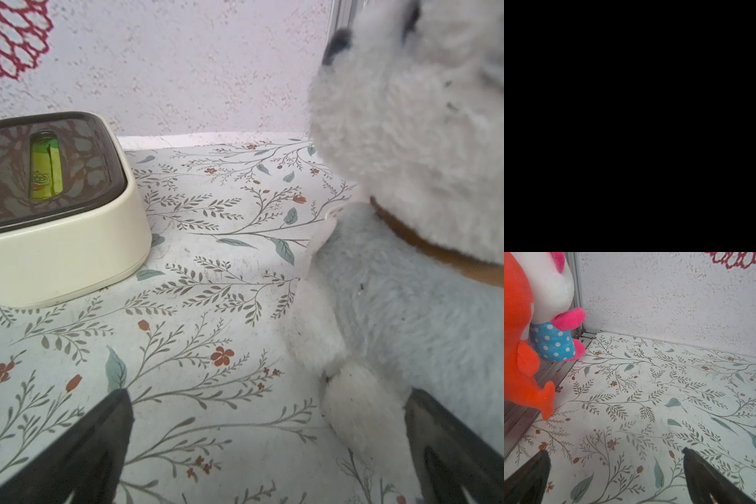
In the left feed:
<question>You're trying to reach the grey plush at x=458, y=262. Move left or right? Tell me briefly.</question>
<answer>Going by the photo, right.</answer>
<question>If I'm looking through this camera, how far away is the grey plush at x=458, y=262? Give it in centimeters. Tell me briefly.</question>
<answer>Depth: 9.7 centimetres.</answer>
